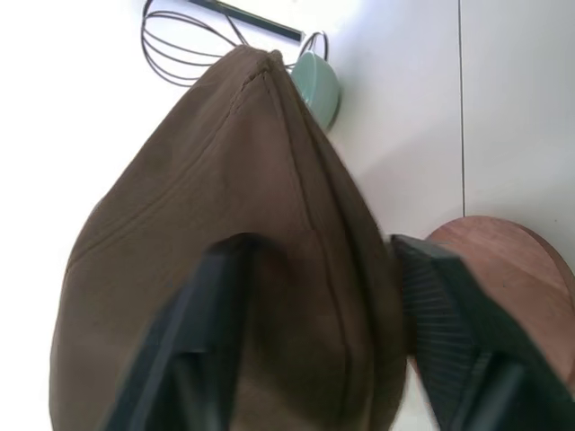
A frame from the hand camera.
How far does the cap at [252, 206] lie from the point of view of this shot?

The camera is 101 mm from the cap at [252, 206].

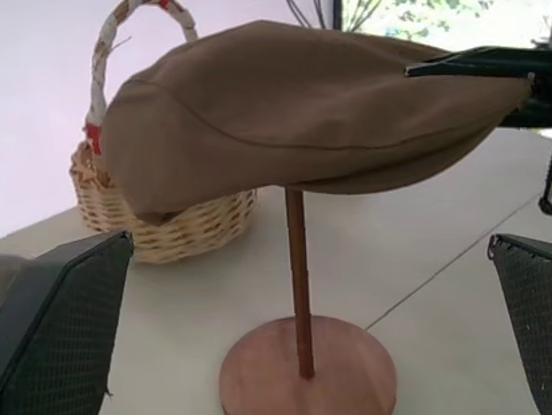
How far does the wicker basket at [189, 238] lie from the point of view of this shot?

The camera is 544 mm from the wicker basket at [189, 238].

